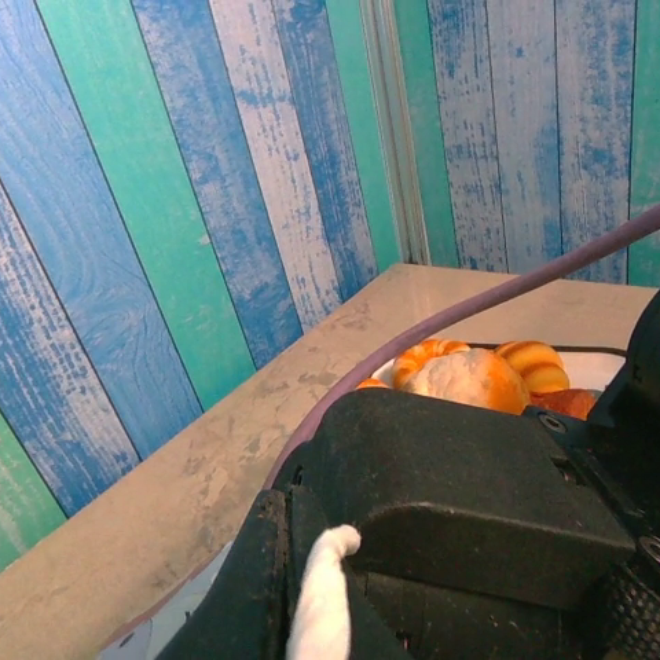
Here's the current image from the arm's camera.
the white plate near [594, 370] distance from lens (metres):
0.516
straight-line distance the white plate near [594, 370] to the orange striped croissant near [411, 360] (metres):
0.176
